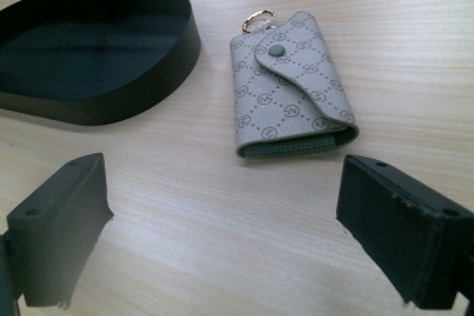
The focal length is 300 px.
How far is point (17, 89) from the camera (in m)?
0.305
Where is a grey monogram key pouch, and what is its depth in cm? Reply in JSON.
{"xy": [294, 116], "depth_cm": 16.6}
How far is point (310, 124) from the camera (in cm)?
16.1
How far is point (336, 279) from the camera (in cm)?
13.3
